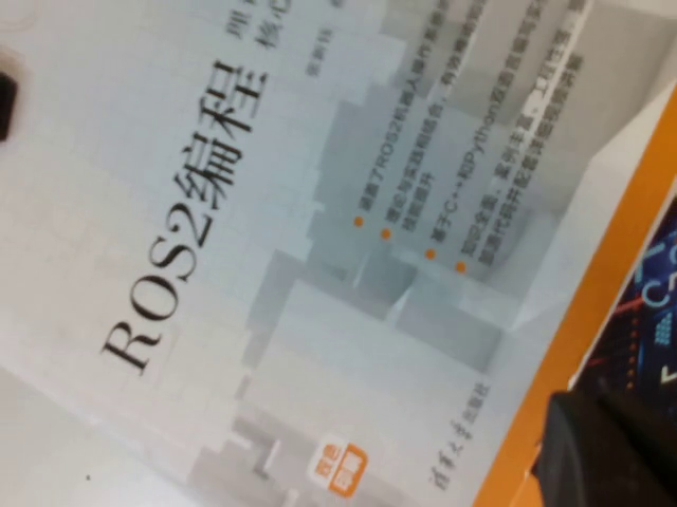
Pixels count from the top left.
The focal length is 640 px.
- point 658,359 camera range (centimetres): 16
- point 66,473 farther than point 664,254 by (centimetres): 17
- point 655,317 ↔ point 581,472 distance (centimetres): 9
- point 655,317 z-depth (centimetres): 16
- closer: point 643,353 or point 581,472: point 581,472
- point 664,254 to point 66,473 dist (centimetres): 30
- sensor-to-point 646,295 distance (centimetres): 16
